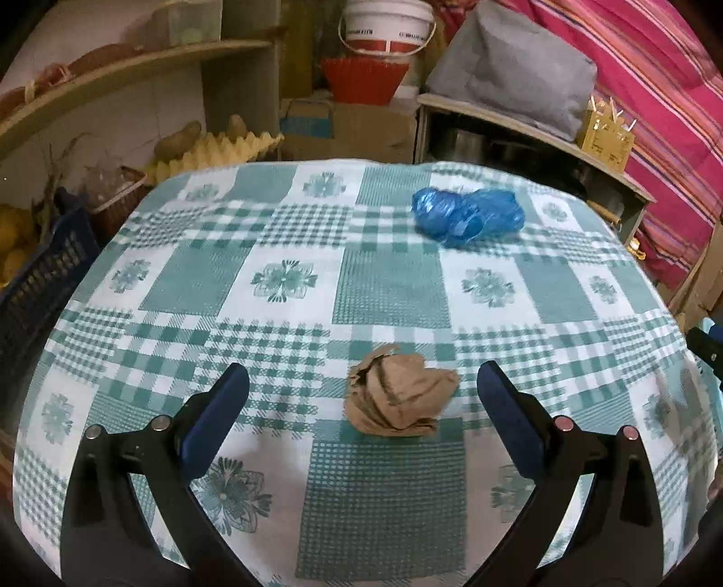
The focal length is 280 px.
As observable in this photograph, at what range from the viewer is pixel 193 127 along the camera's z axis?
54.5 cm

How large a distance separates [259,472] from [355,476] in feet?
0.16

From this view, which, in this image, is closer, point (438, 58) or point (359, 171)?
point (359, 171)

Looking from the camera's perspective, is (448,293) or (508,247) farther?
(508,247)

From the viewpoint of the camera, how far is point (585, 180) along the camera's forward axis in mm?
659

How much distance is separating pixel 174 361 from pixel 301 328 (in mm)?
89

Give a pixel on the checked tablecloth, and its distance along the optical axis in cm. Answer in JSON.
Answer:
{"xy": [289, 406], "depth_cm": 13.7}

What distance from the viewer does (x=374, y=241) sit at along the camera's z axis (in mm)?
241

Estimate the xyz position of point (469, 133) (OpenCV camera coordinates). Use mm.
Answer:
(313, -447, 679)

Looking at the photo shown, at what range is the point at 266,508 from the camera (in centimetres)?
9.7

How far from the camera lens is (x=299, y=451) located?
120 millimetres

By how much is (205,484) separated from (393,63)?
80.5cm

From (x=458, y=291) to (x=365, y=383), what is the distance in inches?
4.52

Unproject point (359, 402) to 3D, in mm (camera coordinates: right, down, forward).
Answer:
(-1, 54, 124)

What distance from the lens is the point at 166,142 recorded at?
468mm

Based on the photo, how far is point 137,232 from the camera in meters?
0.24

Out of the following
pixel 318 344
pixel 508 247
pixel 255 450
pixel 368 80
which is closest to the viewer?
pixel 255 450

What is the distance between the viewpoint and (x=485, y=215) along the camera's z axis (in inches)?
8.57
